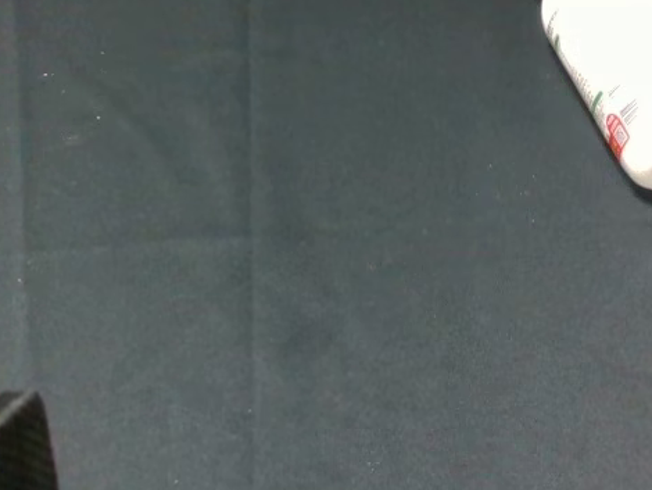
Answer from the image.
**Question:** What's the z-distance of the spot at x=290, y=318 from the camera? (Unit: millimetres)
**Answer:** 380

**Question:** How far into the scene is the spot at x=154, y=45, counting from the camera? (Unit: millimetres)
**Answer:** 457

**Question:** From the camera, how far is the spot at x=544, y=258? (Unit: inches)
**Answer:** 15.5

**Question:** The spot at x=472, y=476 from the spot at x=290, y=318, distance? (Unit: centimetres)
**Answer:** 10.3

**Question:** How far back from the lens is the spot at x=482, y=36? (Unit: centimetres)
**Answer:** 45.9

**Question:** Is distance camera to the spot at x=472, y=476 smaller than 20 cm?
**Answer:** No.

